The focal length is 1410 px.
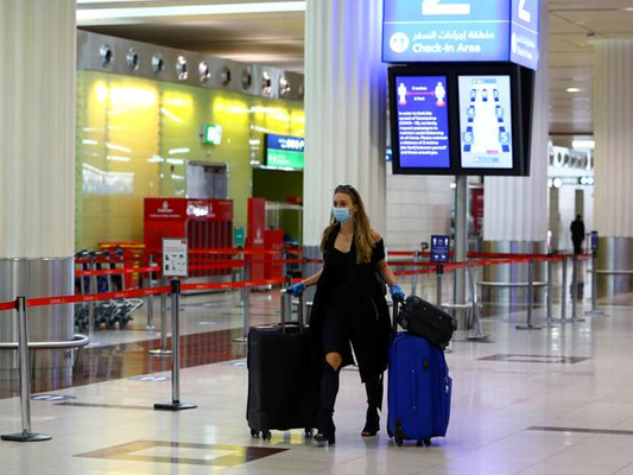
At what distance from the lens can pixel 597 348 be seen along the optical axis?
50.3 ft

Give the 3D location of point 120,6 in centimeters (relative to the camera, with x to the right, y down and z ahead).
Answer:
(-356, -420, 2551)

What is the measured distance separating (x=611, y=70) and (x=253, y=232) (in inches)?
372

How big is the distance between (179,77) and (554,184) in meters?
42.6

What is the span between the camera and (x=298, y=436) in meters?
9.02

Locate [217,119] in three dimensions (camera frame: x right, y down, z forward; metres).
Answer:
(-1.95, -2.34, 27.78)

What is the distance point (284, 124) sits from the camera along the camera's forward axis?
30.7 meters

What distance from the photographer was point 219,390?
11.4 meters

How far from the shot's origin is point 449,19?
617 inches

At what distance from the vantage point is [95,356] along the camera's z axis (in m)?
14.1

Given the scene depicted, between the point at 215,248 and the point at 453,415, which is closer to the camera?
the point at 453,415

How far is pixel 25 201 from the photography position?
39.5 ft

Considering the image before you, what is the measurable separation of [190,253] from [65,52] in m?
13.0

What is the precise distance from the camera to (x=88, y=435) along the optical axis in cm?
891

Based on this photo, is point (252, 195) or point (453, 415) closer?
point (453, 415)

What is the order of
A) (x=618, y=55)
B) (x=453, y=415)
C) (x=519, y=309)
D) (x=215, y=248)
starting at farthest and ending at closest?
1. (x=618, y=55)
2. (x=215, y=248)
3. (x=519, y=309)
4. (x=453, y=415)

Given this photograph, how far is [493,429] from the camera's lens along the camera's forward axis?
30.5 feet

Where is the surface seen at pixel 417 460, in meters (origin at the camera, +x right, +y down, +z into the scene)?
(0.58, 1.28, 8.12)

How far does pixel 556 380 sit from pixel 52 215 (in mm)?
4595

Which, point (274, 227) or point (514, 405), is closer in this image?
point (514, 405)

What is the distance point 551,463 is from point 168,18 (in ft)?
65.0

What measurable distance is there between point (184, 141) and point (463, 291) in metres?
10.4

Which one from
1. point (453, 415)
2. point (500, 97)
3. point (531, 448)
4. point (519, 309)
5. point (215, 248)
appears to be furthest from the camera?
point (215, 248)
